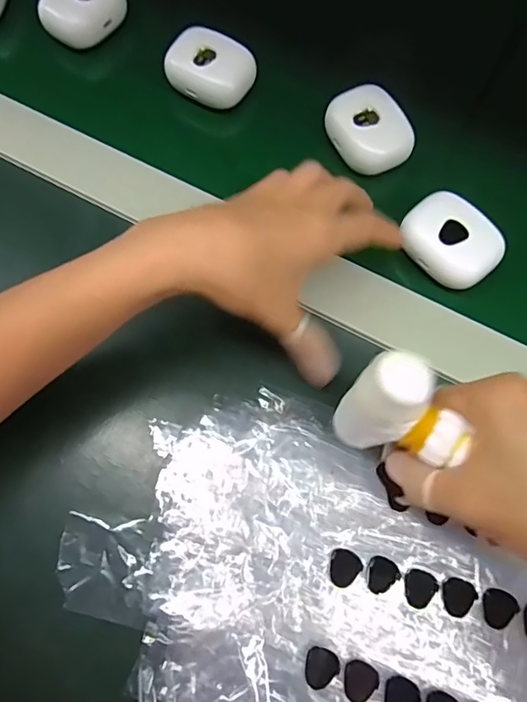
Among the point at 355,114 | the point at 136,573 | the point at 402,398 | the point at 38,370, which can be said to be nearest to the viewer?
the point at 402,398

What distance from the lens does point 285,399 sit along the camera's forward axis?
289mm

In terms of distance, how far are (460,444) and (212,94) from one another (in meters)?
0.279

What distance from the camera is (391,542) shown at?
26.1cm

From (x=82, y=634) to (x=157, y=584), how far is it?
4.3cm

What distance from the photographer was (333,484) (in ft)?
0.888

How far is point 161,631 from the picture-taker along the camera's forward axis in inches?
9.97

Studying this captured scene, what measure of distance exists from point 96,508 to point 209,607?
0.078 meters

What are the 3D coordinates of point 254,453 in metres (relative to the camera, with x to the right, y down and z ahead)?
(-0.005, 0.055, 0.275)

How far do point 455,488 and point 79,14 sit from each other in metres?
0.395

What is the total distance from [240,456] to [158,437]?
0.048m

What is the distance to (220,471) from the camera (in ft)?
0.896

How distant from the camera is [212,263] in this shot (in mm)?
218

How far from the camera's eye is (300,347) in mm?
262

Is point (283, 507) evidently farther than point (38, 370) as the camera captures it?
Yes

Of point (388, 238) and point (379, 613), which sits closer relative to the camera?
point (379, 613)

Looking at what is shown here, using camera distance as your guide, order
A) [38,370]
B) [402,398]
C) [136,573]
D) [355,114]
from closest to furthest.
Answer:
[402,398] → [38,370] → [136,573] → [355,114]

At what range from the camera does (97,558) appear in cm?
26.4

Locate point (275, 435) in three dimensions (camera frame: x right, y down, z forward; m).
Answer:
(0.006, 0.046, 0.279)

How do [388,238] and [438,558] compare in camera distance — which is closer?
[438,558]

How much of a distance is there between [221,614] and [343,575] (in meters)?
0.064

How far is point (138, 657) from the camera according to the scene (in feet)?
0.824

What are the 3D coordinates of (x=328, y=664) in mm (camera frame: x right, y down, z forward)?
(31, 150, 244)
